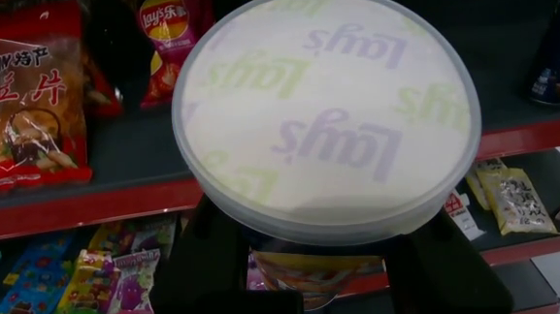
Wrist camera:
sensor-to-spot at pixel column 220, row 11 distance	55.1 cm
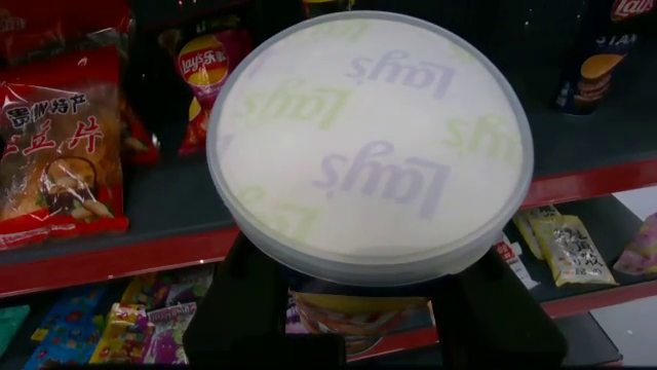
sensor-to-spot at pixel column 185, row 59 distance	49.2 cm
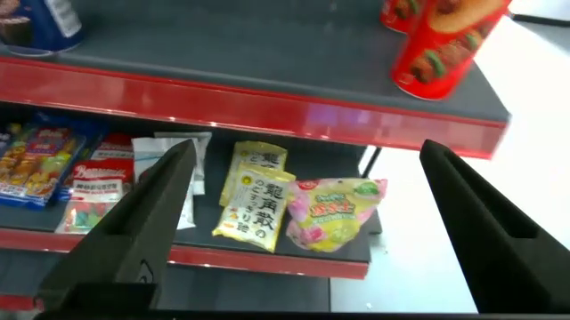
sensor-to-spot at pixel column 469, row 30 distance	23.8 cm
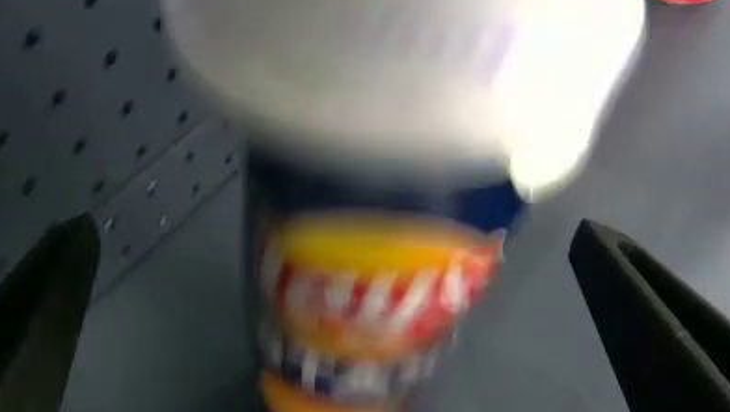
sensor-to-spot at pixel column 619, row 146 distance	35.6 cm
